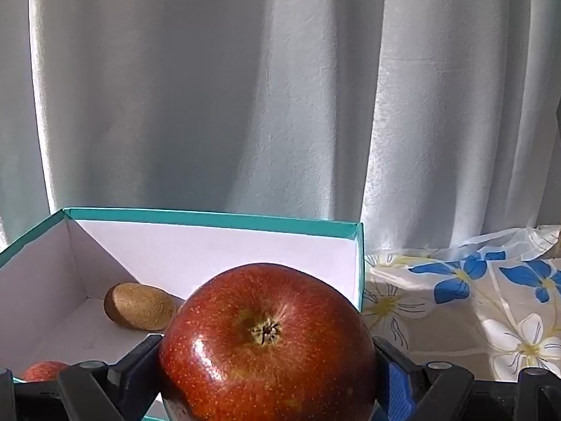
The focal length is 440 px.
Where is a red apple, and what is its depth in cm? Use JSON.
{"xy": [266, 359], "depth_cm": 10.4}
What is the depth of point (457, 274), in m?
0.444
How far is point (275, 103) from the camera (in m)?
0.427
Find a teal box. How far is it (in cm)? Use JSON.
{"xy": [33, 305], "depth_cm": 36.7}
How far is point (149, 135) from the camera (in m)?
0.427
